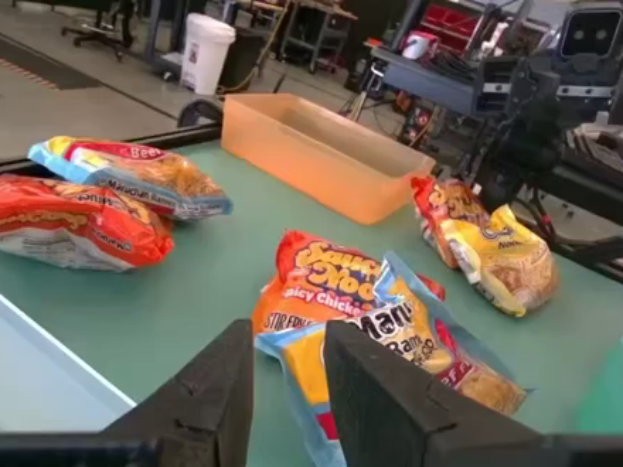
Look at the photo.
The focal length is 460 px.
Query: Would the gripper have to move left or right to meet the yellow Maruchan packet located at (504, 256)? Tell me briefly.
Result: The yellow Maruchan packet located at (504, 256)? right.
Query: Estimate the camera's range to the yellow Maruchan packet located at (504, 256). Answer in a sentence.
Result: It's 47.2 cm away.
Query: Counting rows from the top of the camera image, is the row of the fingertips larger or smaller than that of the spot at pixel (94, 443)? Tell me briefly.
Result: The row number is smaller for the fingertips.
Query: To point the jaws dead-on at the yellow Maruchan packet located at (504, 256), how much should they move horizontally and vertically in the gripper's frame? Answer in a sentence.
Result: You'd move 25.3 cm right and 10.3 cm down.
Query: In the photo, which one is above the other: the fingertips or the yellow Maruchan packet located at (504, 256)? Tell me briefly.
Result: In the photo, the yellow Maruchan packet located at (504, 256) is above the fingertips.
